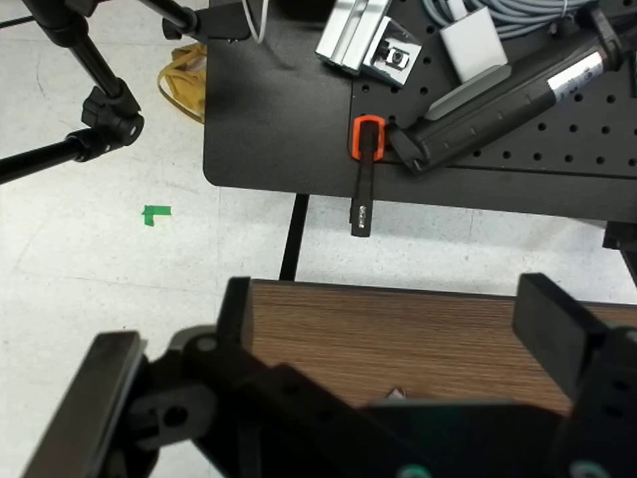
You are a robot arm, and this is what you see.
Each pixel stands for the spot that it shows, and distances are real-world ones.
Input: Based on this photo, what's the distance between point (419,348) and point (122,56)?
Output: Roughly 1077 mm.
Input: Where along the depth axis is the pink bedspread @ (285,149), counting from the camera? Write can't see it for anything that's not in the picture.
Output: can't see it
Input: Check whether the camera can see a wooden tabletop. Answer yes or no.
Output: Yes.
